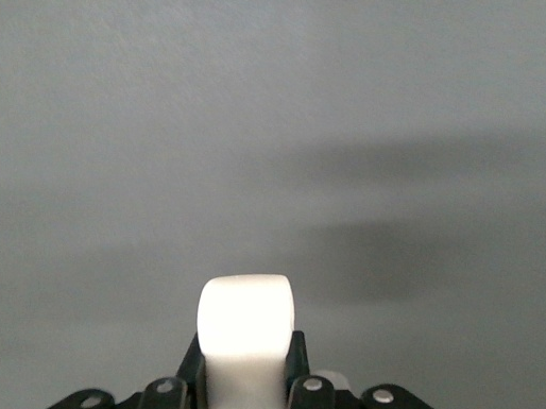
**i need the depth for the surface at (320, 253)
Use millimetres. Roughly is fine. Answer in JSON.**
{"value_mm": 321}

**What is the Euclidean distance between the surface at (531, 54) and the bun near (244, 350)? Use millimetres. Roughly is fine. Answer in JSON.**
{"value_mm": 274}

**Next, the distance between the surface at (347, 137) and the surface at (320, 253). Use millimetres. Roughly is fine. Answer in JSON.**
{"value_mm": 91}

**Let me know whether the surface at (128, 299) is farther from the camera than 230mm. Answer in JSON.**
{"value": true}

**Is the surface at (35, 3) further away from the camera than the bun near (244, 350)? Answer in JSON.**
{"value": true}

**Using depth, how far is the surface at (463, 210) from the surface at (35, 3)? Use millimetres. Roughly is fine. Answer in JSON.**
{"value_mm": 335}

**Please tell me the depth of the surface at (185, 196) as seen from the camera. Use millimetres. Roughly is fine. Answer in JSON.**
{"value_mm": 313}

